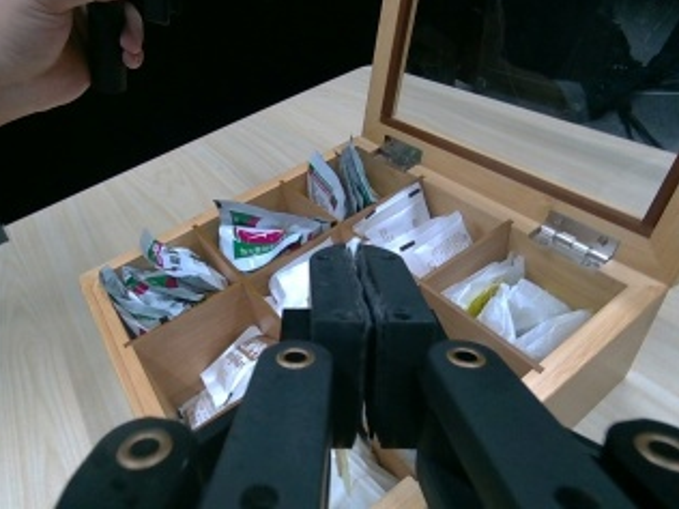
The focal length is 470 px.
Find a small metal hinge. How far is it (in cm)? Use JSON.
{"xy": [564, 235], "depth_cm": 25.0}
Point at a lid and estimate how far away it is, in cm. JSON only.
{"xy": [525, 151], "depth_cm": 27.2}
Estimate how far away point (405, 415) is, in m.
0.08
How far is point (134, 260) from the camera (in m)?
0.30
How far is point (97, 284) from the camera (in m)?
0.28
